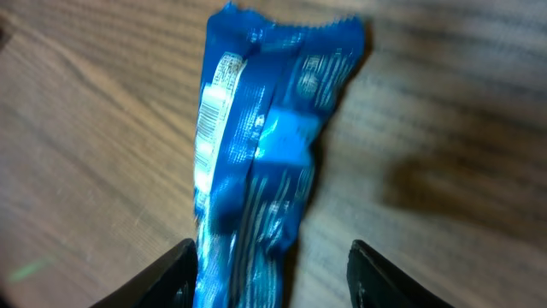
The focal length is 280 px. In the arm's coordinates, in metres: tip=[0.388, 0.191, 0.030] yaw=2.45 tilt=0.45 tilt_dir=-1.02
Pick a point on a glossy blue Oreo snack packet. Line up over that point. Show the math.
Glossy blue Oreo snack packet: pixel (278, 67)
Going straight down, the gripper lands at: (285, 234)
Gap right in the picture ≈ -0.001 m
Gap up in the picture ≈ 0.062 m
Picture right, in the arm's axes = (cos(yaw), sin(yaw)) = (cos(2.45), sin(2.45)) = (-0.770, 0.638)
Picture up, in the arm's axes = (-sin(yaw), cos(yaw)) = (-0.638, -0.770)
Move = gap right · picture right + gap up · picture up = -0.001 · (-0.770, 0.638) + 0.062 · (-0.638, -0.770) = (-0.039, -0.048) m
Target = tip + move = (0.388, 0.191) + (-0.039, -0.048) = (0.349, 0.143) m
Distance to move = √((-0.039)² + (-0.048)²) = 0.062 m
Lined up already (within 0.02 m)? 0.062 ≥ 0.02, so no
